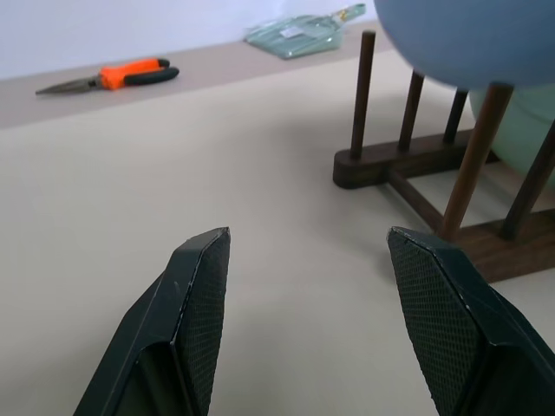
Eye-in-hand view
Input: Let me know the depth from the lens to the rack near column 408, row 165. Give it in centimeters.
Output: roughly 24.3 centimeters
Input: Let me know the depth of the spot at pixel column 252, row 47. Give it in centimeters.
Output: roughly 58.1 centimeters
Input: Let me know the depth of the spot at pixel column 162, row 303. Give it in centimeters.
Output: roughly 6.5 centimeters
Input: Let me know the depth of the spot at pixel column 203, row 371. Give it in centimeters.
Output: roughly 7.0 centimeters
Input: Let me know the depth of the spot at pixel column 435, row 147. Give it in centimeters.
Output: roughly 24.6 centimeters
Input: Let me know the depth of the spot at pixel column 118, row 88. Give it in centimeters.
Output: roughly 43.7 centimeters
